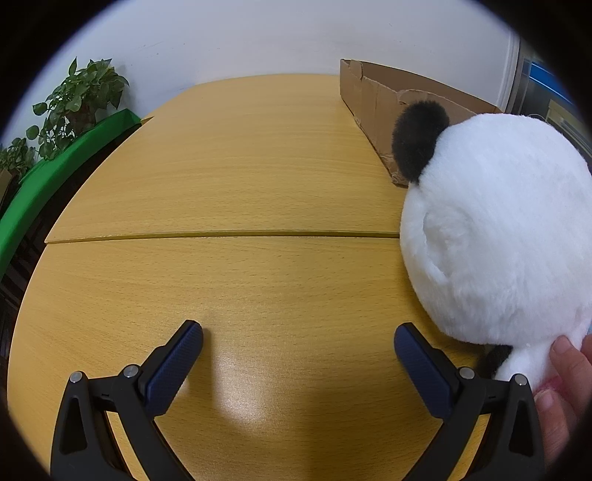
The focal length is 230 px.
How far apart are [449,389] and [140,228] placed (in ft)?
0.80

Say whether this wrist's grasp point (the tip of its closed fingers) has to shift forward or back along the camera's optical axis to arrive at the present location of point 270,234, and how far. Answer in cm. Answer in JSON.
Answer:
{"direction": "forward", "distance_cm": 3.9}

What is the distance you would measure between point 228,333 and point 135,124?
101.9cm

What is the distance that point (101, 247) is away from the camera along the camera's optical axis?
0.535 feet

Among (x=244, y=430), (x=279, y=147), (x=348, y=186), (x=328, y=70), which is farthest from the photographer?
(x=328, y=70)

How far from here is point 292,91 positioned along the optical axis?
17.09 inches

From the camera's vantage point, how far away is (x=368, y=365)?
0.373 feet

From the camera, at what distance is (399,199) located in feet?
0.64

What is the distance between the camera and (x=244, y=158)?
23.9 cm

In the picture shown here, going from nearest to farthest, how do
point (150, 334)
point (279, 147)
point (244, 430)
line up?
point (244, 430) → point (150, 334) → point (279, 147)

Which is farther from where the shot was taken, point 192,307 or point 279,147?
point 279,147

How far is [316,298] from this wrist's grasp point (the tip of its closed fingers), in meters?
0.02

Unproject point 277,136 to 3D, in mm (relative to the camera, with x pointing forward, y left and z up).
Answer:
(273, 26, 158)

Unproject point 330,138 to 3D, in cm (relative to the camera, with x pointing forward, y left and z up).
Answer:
(26.6, -4.4, 15.2)

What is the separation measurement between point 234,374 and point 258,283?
0.197 feet

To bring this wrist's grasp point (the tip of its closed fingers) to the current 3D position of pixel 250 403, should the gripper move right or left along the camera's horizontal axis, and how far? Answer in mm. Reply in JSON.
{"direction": "left", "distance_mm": 25}

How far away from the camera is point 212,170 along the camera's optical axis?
22.6 cm

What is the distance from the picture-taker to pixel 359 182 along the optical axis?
0.682 feet

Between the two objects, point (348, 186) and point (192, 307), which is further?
point (348, 186)

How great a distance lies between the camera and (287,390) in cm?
10.6

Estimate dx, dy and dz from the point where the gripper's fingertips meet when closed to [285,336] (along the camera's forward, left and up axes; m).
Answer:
(-0.005, 0.006, -0.012)

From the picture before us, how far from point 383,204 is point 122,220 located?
259 mm

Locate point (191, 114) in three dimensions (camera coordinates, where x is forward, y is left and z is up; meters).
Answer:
(0.365, 0.217, 0.289)

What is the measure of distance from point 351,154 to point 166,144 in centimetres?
27.5

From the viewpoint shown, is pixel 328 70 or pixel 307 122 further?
pixel 328 70

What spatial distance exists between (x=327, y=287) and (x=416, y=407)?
0.10 metres

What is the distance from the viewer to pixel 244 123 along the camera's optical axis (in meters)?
0.31
